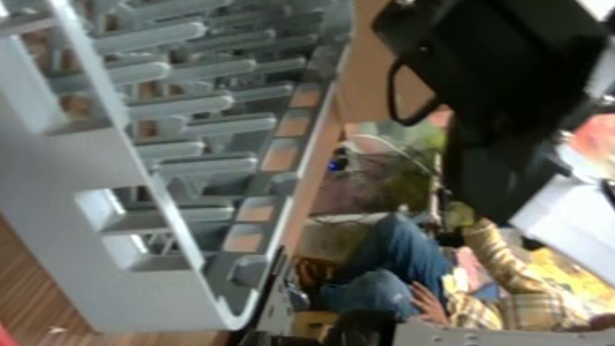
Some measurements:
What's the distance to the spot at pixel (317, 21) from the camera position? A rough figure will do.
around 25 inches

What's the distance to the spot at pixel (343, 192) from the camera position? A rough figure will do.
around 104 inches

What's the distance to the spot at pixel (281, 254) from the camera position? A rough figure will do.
around 24 inches

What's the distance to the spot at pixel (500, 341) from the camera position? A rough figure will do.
around 17 inches

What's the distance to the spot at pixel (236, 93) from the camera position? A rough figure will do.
around 19 inches

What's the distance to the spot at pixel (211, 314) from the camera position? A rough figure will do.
around 12 inches

